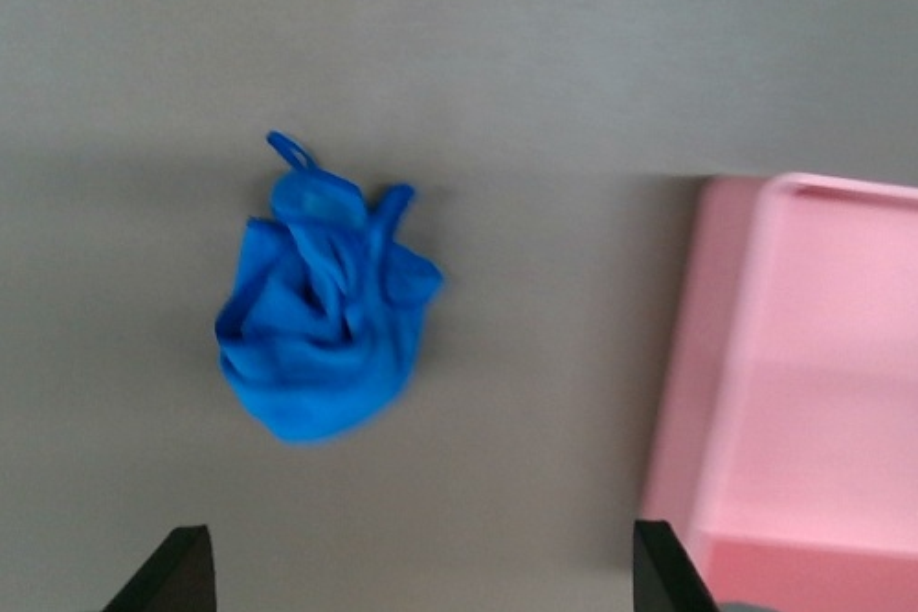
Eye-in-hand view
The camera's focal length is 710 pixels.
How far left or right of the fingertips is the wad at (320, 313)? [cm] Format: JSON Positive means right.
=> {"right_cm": -6.6}
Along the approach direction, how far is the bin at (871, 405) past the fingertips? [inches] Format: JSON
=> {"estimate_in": 9.7}
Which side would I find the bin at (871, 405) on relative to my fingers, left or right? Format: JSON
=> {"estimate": "right"}
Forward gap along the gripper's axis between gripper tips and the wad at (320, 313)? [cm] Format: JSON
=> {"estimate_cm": 21.3}
